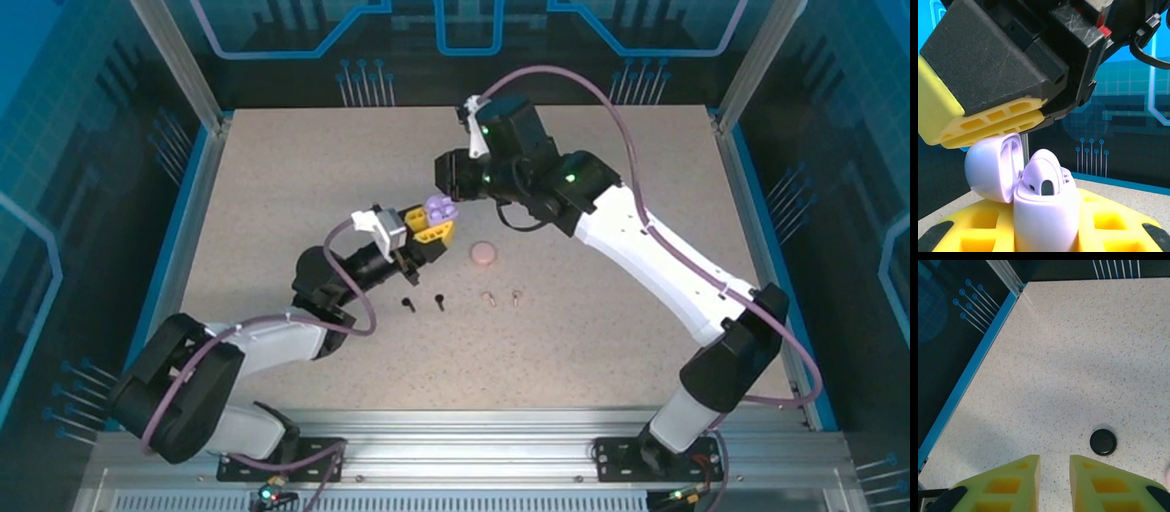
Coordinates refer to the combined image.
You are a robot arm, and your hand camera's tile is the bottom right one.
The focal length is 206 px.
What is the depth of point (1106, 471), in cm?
7.2
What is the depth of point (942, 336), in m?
0.607
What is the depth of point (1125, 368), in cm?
42.6
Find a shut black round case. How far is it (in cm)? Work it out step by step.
Location: (1103, 442)
Edge pixels: (1089, 442), (1116, 442)
Apparent size = 1116 - 1089 = 27 px
Real size: about 4.7 cm
Depth = focal length * real size / apparent size = 206 * 4.7 / 27 = 35.9 cm
